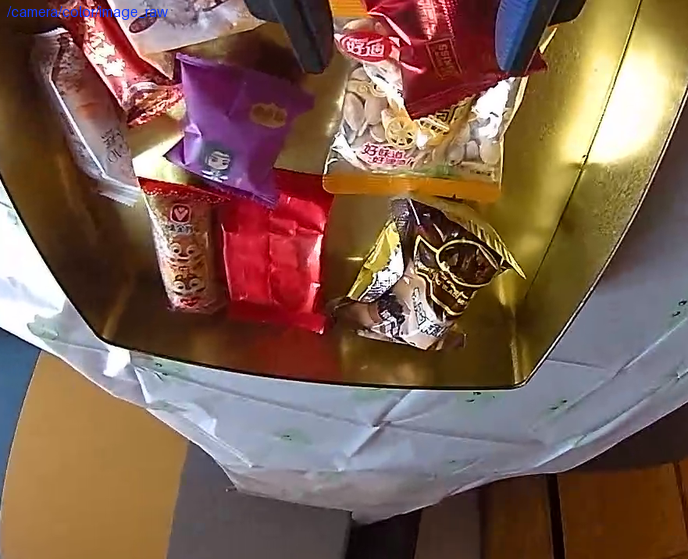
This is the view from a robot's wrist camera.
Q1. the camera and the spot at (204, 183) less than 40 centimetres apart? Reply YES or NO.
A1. YES

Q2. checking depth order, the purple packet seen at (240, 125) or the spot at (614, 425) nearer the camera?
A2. purple packet seen at (240, 125)

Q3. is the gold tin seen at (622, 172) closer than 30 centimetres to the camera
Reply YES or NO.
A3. YES

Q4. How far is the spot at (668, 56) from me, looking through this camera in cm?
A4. 12.2

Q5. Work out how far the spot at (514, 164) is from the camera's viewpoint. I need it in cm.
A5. 20.6

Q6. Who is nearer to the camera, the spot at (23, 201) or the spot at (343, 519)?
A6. spot at (23, 201)

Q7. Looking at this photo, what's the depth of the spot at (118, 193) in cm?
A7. 20.9

